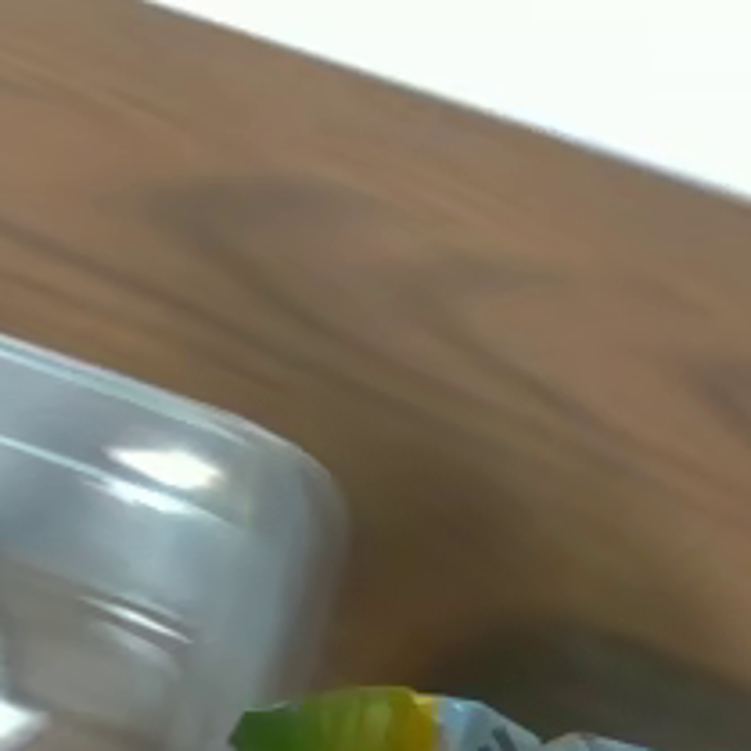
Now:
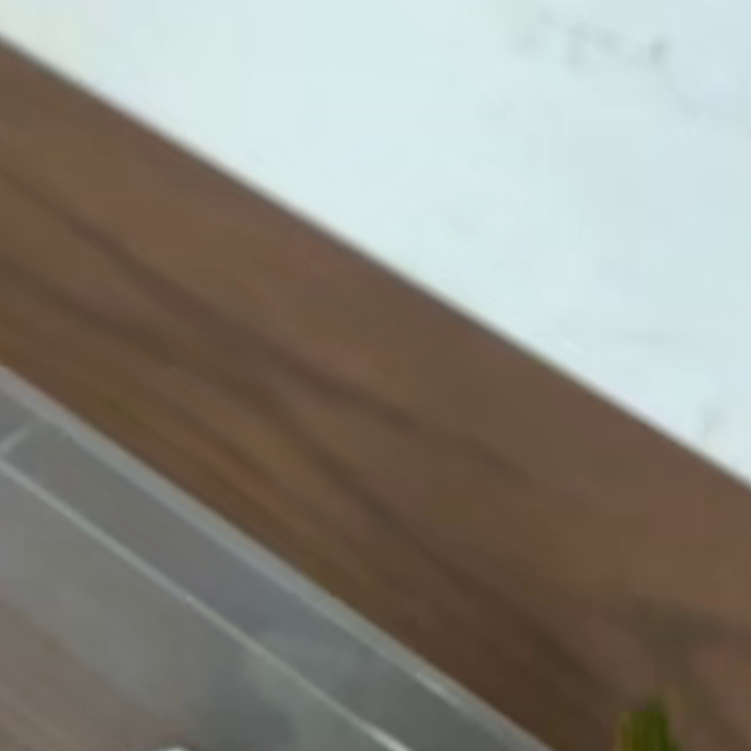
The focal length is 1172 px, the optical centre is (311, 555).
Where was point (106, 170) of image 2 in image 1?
out of view
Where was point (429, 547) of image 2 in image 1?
out of view
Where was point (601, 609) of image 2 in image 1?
[103, 196]
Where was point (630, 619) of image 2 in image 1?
[137, 199]
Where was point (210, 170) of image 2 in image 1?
out of view
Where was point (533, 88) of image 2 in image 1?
out of view
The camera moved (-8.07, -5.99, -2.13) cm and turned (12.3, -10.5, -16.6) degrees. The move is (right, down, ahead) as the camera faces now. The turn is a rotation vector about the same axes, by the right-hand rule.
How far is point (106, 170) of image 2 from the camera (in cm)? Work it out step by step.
In image 1: out of view, so can't triangulate
Estimated depth ≈ 53.5 cm
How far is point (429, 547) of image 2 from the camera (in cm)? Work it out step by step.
In image 1: out of view, so can't triangulate
Estimated depth ≈ 44.3 cm
